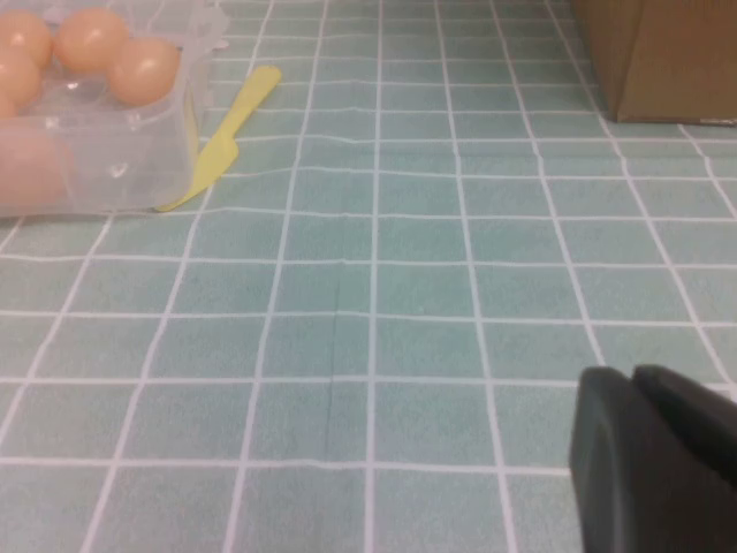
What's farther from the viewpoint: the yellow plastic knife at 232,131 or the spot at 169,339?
Of the yellow plastic knife at 232,131 and the spot at 169,339, the one farther from the camera is the yellow plastic knife at 232,131.

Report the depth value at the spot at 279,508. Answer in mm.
The distance from the camera to the spot at 279,508 is 244 mm.

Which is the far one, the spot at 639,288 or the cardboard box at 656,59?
Comparing how far the spot at 639,288 and the cardboard box at 656,59 are from the camera, the farther is the cardboard box at 656,59.

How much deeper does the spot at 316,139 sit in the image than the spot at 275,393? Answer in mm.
The spot at 316,139 is more remote from the camera than the spot at 275,393 by 149 mm.

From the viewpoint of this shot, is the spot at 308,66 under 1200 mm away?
Yes.

